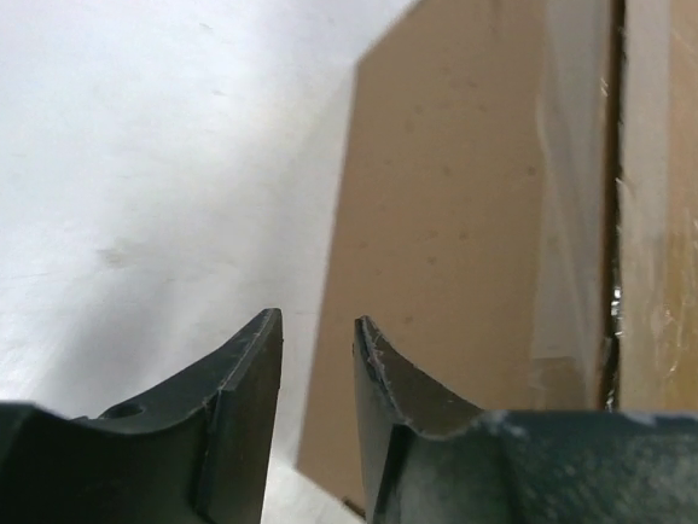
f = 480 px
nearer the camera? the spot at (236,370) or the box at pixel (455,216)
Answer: spot at (236,370)
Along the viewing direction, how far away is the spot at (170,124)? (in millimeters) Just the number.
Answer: 256
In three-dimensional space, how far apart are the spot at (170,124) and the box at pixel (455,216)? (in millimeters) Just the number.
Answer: 165
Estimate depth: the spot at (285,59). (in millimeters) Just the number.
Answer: 294
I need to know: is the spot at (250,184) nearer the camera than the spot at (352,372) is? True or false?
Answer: False.
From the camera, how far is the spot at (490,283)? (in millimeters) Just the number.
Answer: 163
